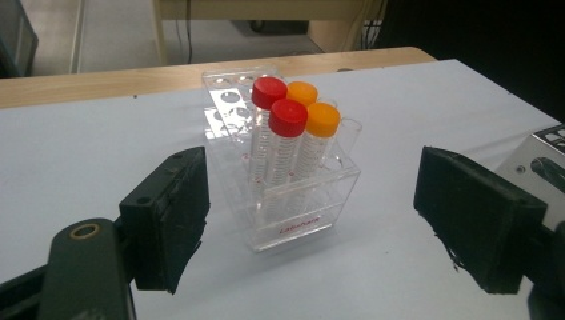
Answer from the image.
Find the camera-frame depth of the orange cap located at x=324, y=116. Around 167 millimetres
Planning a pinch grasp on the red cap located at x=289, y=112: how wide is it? Around 19 millimetres
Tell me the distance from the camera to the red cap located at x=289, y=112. Around 156 millimetres
